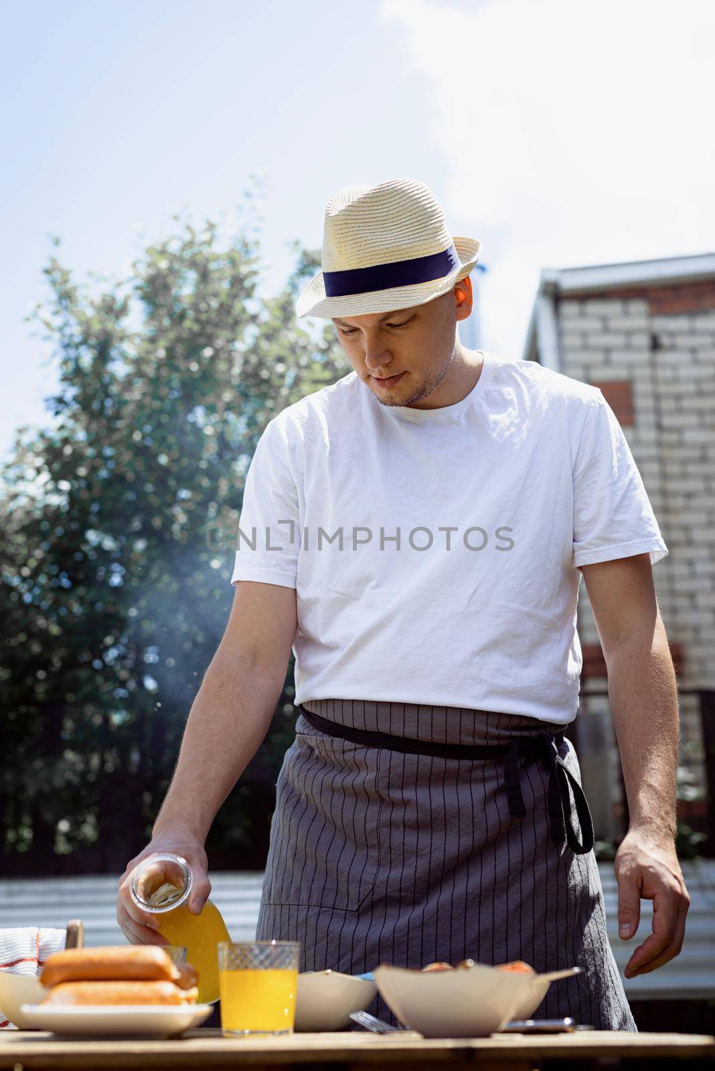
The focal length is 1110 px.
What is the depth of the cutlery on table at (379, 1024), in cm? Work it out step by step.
Edges: (350, 1014), (402, 1031)
True span ~ 5.8 cm
Apparent span = sqrt((402 - 350)**2 + (1031 - 1014)**2) = 55 px
Depth = focal length * true span / apparent span = 1110 * 5.8 / 55 = 117.1 cm
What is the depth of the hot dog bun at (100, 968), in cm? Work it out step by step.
Edges: (41, 970), (173, 962)
True span ~ 12.9 cm
Apparent span = sqrt((173 - 41)**2 + (970 - 962)**2) = 132 px
Depth = focal length * true span / apparent span = 1110 * 12.9 / 132 = 108.5 cm
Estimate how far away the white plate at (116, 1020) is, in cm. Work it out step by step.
Edges: (24, 1020), (206, 1020)
True span ~ 16.7 cm
Apparent span = 206 - 24 = 182 px
Depth = focal length * true span / apparent span = 1110 * 16.7 / 182 = 101.9 cm
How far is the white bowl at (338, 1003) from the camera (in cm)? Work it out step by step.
Edges: (296, 994), (376, 993)
True span ~ 8.6 cm
Apparent span = sqrt((376 - 296)**2 + (994 - 993)**2) = 80 px
Depth = focal length * true span / apparent span = 1110 * 8.6 / 80 = 119.3 cm
